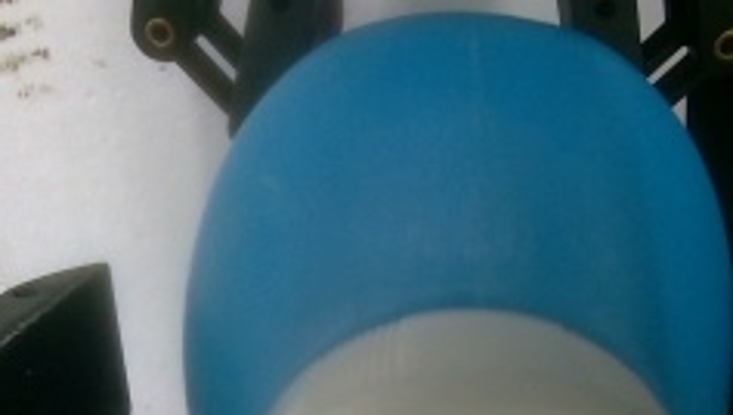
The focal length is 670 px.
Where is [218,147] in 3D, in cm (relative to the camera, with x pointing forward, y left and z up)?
(25.0, 5.4, 2.2)

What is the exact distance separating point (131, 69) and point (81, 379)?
183 millimetres

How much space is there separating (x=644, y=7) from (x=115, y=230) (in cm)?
20.0

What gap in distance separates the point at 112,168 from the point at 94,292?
178mm

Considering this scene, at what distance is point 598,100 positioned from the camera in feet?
0.293

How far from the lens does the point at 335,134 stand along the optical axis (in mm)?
90

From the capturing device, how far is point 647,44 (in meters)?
0.122

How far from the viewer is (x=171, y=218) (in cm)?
25.7

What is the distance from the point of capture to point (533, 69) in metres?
0.091

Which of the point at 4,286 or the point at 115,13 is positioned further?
the point at 4,286

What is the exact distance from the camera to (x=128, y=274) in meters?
0.263

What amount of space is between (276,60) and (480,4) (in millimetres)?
133

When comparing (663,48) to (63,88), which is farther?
(63,88)

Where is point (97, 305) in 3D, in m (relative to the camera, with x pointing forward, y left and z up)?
(0.090, 0.036, -0.013)

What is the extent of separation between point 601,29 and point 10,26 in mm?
217

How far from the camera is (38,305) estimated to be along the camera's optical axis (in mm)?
80

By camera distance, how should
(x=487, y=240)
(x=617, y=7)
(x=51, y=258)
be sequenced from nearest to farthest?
(x=487, y=240), (x=617, y=7), (x=51, y=258)

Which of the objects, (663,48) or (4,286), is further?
(4,286)

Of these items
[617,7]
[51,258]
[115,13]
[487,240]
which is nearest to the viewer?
[487,240]

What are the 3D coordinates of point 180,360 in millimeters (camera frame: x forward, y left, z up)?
(269, 75, -62)

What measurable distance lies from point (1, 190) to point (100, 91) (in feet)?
0.188

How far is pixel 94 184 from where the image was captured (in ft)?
0.843

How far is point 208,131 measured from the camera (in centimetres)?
24.9
